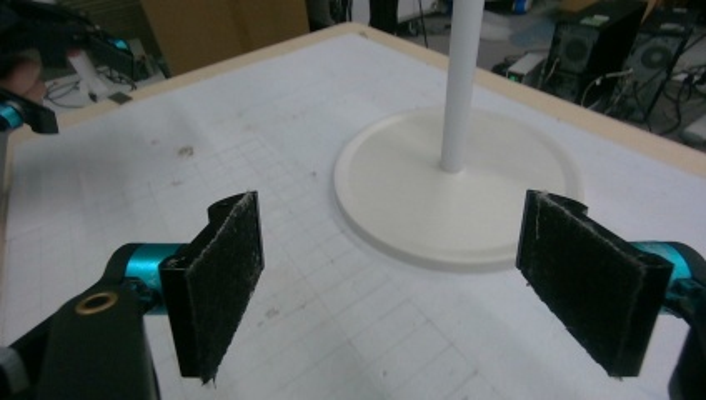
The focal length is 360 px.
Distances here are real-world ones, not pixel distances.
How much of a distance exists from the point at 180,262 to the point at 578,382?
0.217 meters

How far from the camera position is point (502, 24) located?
2.334m

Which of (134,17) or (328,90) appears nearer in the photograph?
(328,90)

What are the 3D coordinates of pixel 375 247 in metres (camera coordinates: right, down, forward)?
(0.017, 0.036, 0.272)

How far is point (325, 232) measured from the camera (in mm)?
290

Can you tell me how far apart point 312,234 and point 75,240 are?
0.207m

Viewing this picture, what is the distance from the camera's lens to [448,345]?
0.214 metres

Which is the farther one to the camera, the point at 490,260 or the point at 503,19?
the point at 503,19

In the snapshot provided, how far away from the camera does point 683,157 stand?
32.2 centimetres

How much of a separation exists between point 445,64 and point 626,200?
30.7 centimetres

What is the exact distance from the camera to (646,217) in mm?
271

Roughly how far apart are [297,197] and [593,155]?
0.893 ft

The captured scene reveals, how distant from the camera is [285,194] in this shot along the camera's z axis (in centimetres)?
32.8

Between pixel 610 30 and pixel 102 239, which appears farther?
pixel 610 30

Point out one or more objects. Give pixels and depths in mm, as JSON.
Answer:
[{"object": "white stand", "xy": [457, 189], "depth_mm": 296}]

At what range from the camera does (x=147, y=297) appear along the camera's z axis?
7.0 centimetres

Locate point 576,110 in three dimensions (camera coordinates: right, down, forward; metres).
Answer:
(0.247, -0.097, 0.397)

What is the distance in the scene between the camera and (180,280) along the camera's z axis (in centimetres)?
6.4
